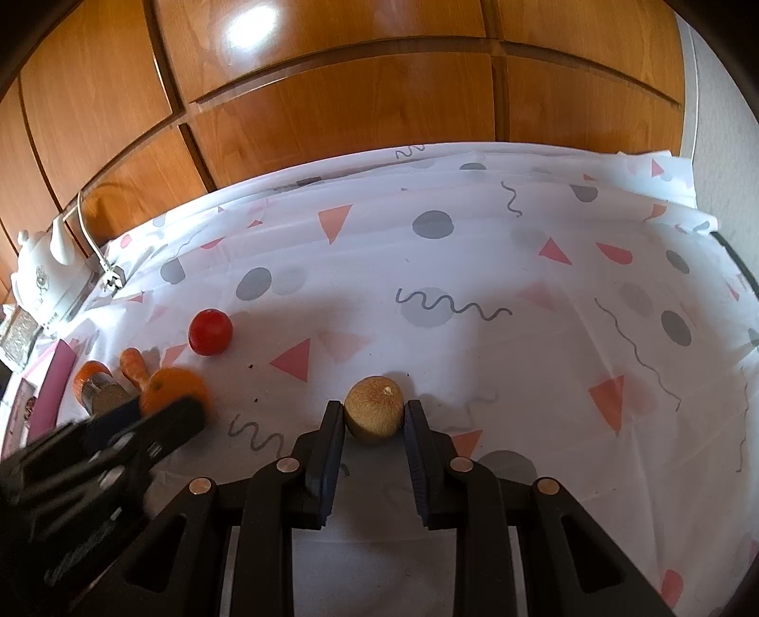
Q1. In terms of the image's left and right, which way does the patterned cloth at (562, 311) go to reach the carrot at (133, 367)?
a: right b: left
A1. b

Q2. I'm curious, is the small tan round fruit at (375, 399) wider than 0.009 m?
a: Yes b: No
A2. a

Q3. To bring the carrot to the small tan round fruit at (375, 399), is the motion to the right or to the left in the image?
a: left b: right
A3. b

